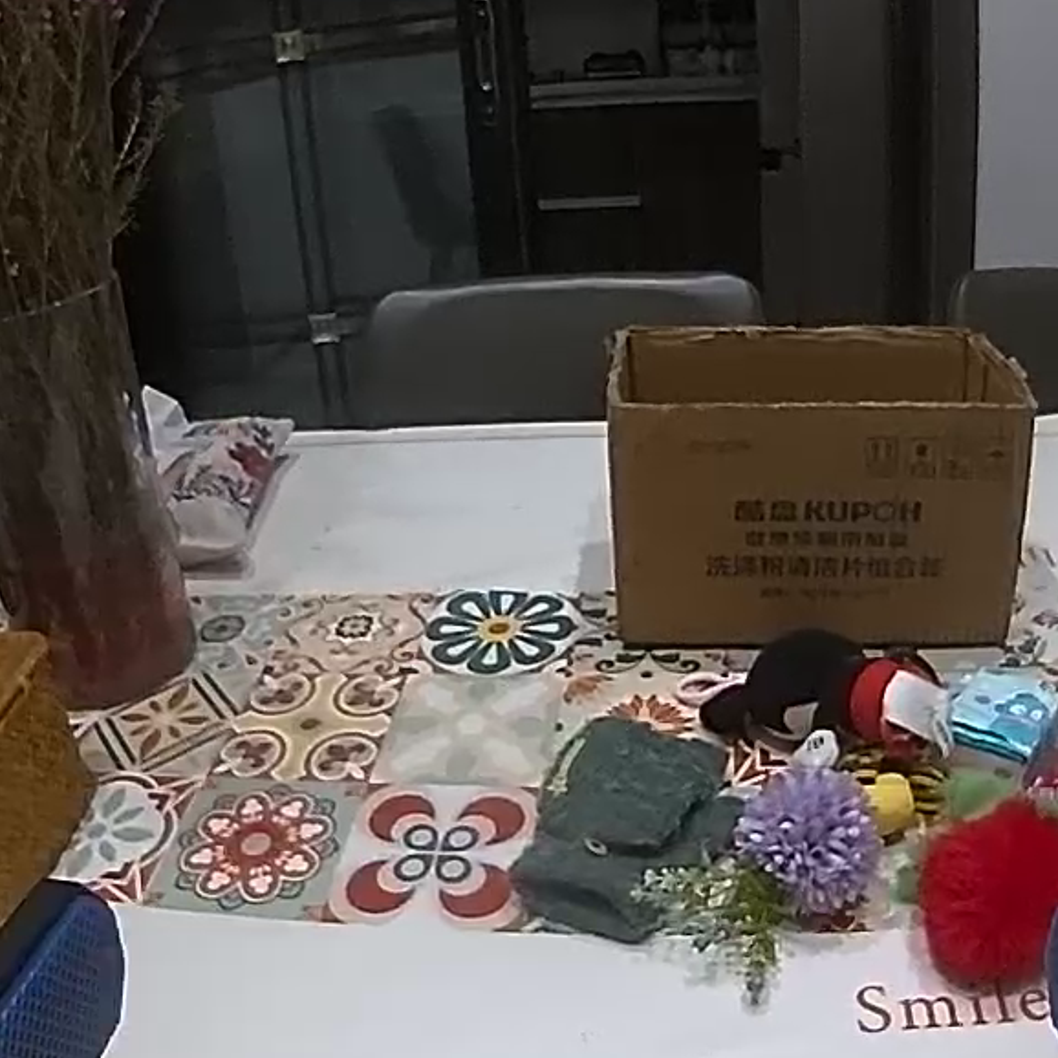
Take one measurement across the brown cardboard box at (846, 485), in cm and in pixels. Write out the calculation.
True span ≈ 22.6 cm
Edges: (612, 485), (1025, 485)
Span in the image = 1025 - 612 = 413 px
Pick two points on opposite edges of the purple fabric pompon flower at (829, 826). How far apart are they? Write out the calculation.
True span ≈ 4.8 cm
Edges: (775, 877), (862, 796)
Span in the image = √((862 - 775)² + (877 - 796)²) = 119 px
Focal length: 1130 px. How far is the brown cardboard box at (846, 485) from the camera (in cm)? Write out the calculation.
Distance from the camera = focal length × true span / span in the image = 1130 × 22.6 / 413 = 61.8 cm
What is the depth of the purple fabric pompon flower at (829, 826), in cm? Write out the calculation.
Distance from the camera = focal length × true span / span in the image = 1130 × 4.8 / 119 = 45.6 cm
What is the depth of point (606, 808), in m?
0.492
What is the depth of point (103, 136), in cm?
52.5
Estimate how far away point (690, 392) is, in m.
0.717
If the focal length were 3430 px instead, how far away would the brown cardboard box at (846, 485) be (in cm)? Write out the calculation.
Distance from the camera = focal length × true span / span in the image = 3430 × 22.6 / 413 = 187.7 cm
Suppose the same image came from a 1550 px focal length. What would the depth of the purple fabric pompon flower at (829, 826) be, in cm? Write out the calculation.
Distance from the camera = focal length × true span / span in the image = 1550 × 4.8 / 119 = 62.5 cm
